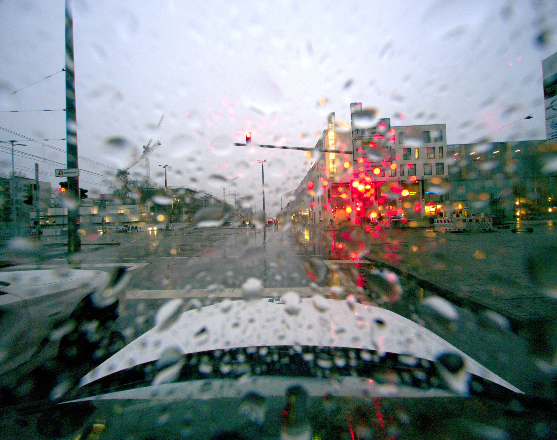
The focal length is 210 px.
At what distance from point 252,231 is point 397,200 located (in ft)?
105

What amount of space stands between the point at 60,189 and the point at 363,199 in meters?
48.9

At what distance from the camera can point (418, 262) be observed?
20.7ft

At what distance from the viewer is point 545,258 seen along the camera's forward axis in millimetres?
5946

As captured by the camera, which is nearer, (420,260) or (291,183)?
(420,260)

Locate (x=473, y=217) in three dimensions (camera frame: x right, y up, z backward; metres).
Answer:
(14.18, 0.07, -15.46)

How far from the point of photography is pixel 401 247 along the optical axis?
381 inches

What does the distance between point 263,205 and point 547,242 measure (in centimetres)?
4107

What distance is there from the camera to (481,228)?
15302 mm

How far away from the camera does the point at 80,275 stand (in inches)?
99.0

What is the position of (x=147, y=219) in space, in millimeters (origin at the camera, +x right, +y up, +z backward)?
(-43534, -185, -67062)

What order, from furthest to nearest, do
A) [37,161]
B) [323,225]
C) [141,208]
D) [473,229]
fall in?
[141,208], [323,225], [473,229], [37,161]

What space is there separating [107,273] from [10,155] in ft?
40.7

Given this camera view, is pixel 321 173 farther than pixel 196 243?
No

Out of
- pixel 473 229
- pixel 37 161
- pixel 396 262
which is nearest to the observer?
pixel 396 262

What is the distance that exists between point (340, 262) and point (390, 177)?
44822mm

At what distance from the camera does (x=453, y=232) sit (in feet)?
52.3

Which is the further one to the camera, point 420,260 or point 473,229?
point 473,229

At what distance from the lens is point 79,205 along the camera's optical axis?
11056 mm

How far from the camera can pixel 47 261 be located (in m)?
2.41

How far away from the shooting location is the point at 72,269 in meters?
2.71

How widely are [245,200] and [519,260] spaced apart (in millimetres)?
37197

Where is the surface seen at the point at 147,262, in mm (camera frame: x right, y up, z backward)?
(-4878, -1572, -7548)
